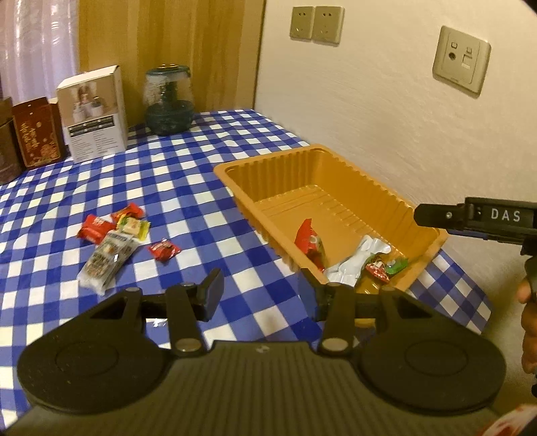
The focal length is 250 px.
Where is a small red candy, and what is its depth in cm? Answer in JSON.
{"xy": [164, 250], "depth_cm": 28.4}
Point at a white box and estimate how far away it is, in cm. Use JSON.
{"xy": [94, 113], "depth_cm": 40.5}
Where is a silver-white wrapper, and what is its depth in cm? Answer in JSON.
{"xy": [352, 264], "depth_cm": 27.2}
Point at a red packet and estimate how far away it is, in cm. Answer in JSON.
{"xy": [309, 241], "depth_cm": 25.0}
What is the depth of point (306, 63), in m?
0.51
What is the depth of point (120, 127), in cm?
45.7
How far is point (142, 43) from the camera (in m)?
0.47
